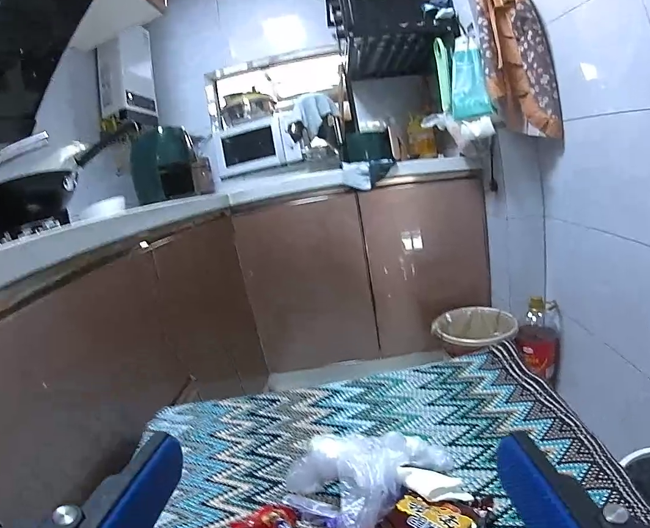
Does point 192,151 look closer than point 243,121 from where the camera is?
Yes

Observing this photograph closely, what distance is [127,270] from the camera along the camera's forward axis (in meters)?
0.625

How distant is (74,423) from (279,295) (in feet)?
3.269

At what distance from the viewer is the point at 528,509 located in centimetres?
7.4

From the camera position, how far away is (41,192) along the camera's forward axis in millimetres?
667

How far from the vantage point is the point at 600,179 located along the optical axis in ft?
2.452

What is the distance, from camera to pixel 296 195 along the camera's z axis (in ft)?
4.232

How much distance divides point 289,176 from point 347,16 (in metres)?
0.846

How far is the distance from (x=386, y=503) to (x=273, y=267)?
1.136 metres

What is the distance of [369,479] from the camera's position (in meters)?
0.259

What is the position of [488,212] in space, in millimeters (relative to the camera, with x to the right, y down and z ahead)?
(579, -202, 1253)

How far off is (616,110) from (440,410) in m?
0.784

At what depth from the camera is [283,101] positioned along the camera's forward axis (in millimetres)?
1854

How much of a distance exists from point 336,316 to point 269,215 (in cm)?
44.5

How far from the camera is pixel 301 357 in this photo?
4.681 ft

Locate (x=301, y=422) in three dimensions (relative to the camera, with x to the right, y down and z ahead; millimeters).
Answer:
(-34, 215, 481)

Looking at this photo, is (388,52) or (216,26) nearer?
(388,52)

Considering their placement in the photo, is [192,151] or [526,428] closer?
[526,428]

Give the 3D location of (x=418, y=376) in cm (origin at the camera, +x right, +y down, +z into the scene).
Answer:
(14.1, 16.8, 53.7)

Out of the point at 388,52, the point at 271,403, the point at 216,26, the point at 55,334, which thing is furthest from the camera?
the point at 216,26

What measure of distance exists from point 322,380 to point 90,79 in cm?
166.8

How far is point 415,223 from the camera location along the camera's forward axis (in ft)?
4.241

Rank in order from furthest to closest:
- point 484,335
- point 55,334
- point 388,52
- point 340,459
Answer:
1. point 388,52
2. point 484,335
3. point 55,334
4. point 340,459
